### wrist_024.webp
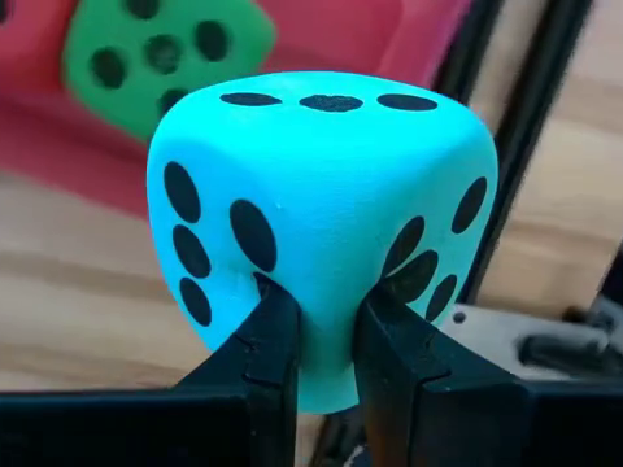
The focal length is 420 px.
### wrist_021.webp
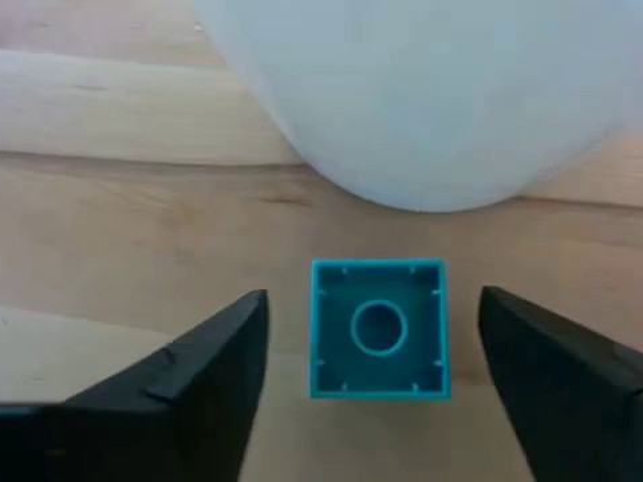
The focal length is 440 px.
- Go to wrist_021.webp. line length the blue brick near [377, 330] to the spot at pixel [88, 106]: 12.4 centimetres
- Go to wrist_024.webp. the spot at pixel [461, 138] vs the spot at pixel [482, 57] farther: The spot at pixel [482, 57]
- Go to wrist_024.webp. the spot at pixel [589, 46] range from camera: 29.1 centimetres
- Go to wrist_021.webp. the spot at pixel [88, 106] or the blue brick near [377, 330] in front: The blue brick near [377, 330]
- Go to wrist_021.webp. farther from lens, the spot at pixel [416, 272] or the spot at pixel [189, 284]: The spot at pixel [189, 284]
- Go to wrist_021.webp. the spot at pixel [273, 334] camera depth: 12.6 centimetres
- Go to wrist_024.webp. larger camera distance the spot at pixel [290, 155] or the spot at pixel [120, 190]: The spot at pixel [120, 190]
